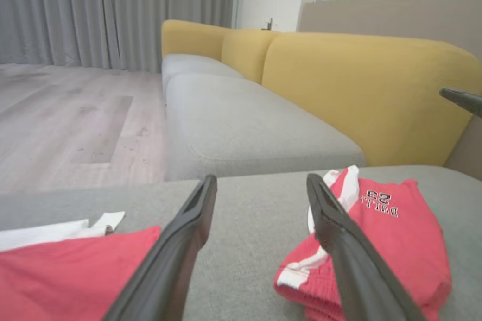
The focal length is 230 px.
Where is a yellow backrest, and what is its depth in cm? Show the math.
Pixel: (365, 80)
Endpoints: (367, 160), (375, 36)
Apparent size = √((375 - 367)² + (160 - 36)²) = 124 px
Actual size ≈ 44.0 cm
Distance = focal length × actual size / apparent size = 230 × 44.0 / 124 = 81.6 cm
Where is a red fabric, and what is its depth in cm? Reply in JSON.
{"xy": [46, 281], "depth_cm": 15.4}
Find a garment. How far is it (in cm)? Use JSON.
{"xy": [392, 214], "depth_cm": 31.1}
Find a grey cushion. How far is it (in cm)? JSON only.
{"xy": [241, 132], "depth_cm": 61.1}
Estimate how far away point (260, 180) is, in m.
0.386
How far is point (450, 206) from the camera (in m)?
0.389
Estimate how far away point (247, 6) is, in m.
2.510
